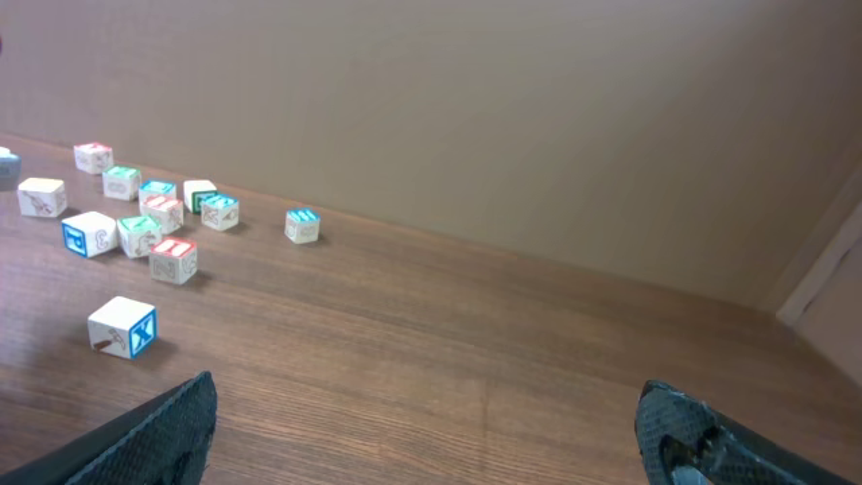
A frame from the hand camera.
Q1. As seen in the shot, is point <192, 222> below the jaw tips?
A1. Nope.

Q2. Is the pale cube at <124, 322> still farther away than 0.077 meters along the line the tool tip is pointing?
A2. Yep.

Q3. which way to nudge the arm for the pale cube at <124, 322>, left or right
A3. Left, judging by the image.

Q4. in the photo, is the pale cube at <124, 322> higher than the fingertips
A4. Yep.

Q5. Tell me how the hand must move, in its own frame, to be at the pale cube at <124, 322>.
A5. It's 0.214 meters left, 0.107 meters down and 0.180 meters forward.

